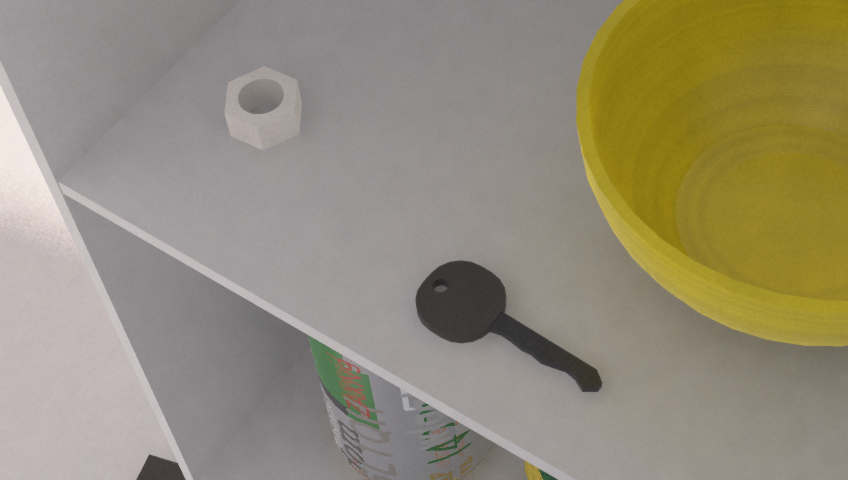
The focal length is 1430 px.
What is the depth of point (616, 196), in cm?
31.7
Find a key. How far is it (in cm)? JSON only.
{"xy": [484, 314], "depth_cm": 35.4}
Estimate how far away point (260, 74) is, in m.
0.396
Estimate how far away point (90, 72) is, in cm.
38.4
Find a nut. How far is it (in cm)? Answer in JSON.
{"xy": [257, 94], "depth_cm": 40.0}
